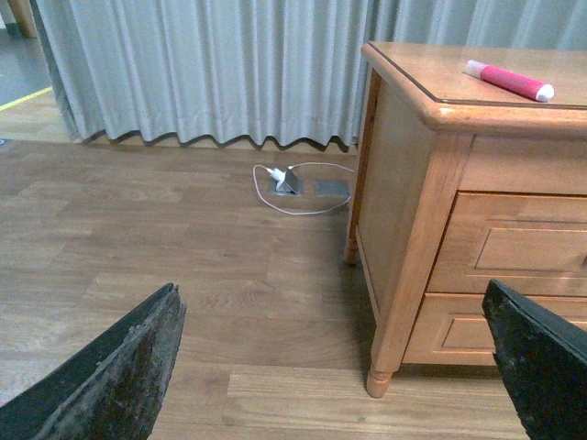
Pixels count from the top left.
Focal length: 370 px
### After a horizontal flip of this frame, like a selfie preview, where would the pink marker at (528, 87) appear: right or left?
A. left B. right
A.

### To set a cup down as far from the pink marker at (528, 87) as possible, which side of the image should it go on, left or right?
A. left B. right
A.

